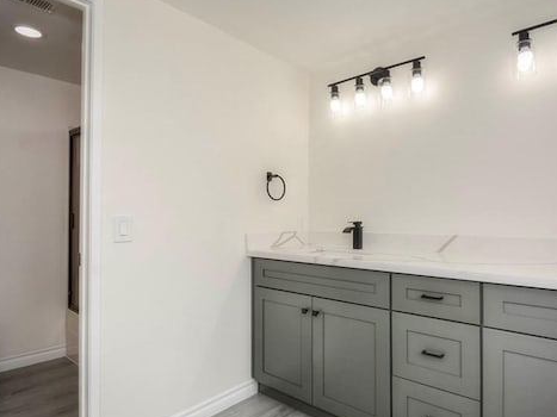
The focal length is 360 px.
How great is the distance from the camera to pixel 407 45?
219cm

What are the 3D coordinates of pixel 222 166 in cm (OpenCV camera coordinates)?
(-32, -25, 219)

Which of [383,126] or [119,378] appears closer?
[119,378]

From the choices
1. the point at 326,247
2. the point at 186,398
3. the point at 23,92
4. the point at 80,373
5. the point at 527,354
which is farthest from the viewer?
the point at 23,92

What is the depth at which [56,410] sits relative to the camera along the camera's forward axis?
2252mm

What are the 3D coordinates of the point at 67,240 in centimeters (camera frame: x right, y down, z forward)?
(-174, 27, 318)

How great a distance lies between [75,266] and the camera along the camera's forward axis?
3135 millimetres

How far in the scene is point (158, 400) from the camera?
1.90 meters

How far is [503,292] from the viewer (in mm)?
1294

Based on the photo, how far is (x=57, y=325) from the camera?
3.11 metres

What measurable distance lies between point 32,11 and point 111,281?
4.93 feet

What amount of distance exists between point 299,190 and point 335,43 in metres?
1.03

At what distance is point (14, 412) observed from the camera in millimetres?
2241

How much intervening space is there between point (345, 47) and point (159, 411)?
2395 millimetres

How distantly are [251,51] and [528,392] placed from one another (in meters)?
2.32

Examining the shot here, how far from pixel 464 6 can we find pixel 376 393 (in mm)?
2050

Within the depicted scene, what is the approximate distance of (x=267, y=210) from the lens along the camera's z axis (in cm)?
244

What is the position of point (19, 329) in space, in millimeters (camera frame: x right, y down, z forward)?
(-1950, 925, 2944)

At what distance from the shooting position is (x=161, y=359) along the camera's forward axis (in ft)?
6.29

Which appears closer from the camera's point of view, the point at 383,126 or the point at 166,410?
the point at 166,410

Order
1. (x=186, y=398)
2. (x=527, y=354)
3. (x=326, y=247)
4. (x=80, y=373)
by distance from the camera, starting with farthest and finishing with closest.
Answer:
(x=326, y=247) > (x=186, y=398) > (x=80, y=373) > (x=527, y=354)

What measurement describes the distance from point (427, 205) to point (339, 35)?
1174 millimetres

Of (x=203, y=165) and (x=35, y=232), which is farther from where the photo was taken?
(x=35, y=232)
